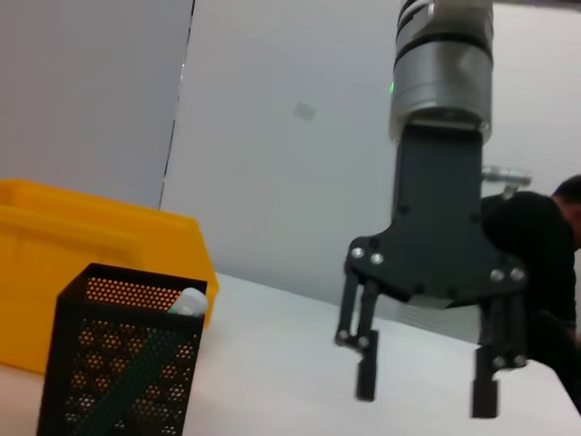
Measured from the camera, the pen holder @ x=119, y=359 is 27 cm away.
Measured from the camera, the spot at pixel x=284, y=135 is 85 cm away.
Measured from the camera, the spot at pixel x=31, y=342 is 41 cm away.
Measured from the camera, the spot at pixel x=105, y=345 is 27 cm away.
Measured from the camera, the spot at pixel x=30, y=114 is 74 cm away.
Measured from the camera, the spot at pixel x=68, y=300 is 26 cm away.
